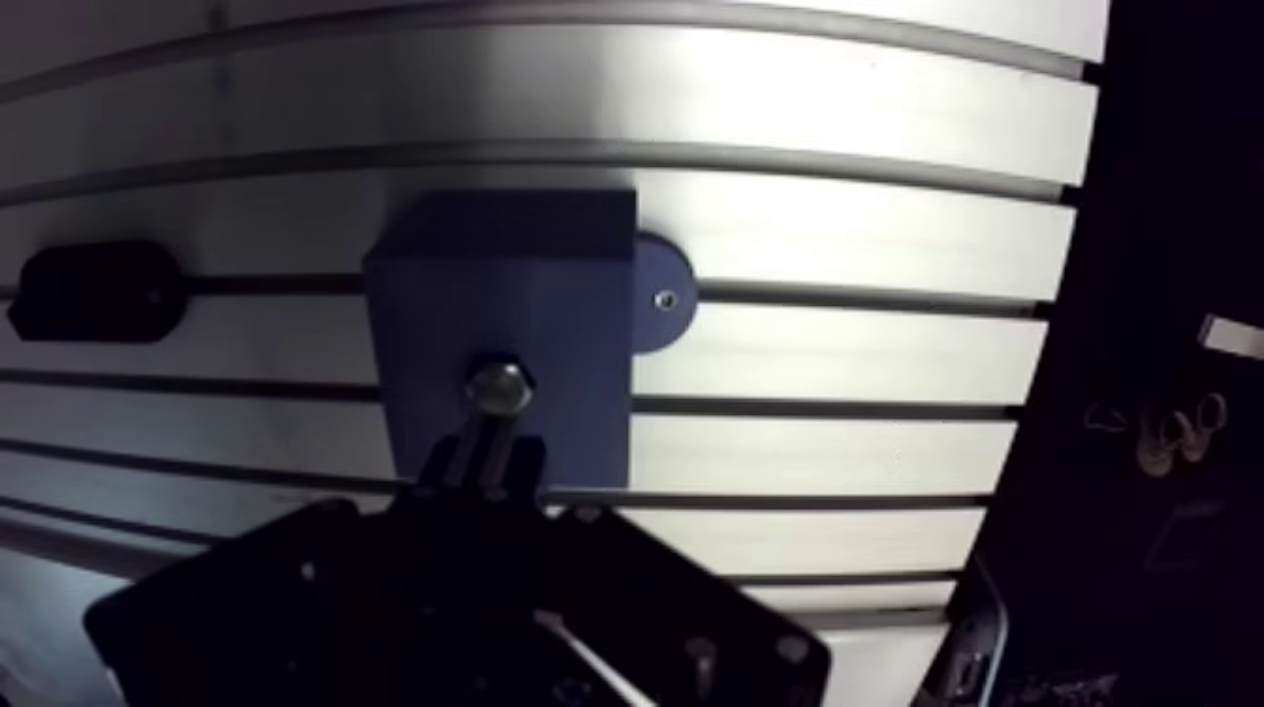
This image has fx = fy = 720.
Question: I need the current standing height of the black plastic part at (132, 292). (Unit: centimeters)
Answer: 3

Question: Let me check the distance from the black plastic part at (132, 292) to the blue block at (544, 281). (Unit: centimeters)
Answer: 20

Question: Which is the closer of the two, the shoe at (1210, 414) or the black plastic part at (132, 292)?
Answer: black plastic part

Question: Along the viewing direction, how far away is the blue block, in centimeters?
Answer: 19

